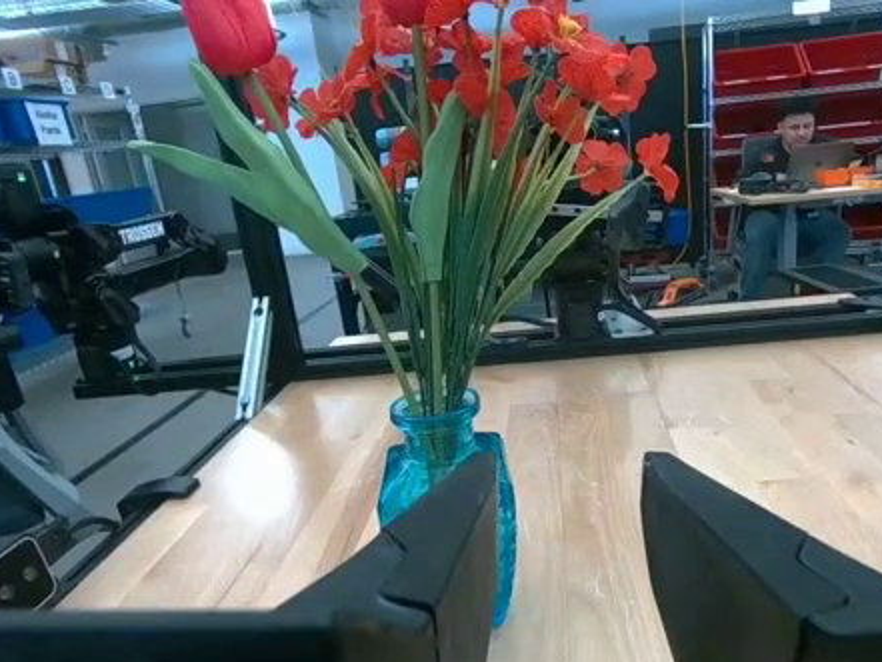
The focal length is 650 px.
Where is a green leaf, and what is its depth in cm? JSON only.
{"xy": [431, 207], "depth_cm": 28.9}
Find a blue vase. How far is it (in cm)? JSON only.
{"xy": [443, 441], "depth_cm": 31.9}
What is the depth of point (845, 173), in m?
3.034
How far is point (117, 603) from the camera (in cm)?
40.0
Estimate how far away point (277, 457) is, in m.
0.585
